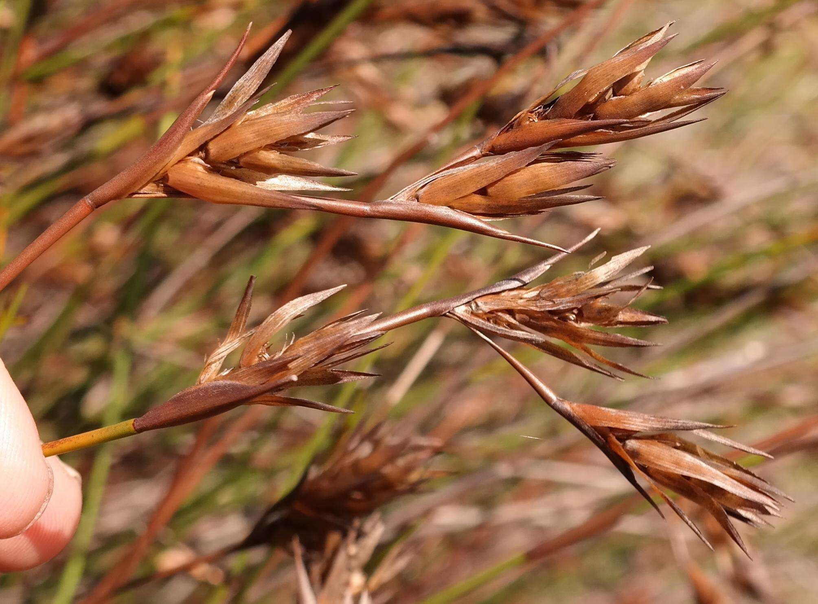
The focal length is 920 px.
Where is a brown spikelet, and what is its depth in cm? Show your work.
Position in the image: (565, 124)
Edge pixels: (391, 198), (710, 63)
Size in pixels = sqrt((710 - 391)^2 + (198 - 63)^2) = 346 px
Physical size: about 3.0 cm
Distance = focal length * physical size / size in pixels = 920 * 3.0 / 346 = 8.0 cm
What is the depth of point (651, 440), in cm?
8.5
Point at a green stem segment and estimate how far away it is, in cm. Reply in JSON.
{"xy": [89, 438], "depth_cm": 7.6}
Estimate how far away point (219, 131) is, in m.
0.075
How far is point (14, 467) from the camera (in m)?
0.096
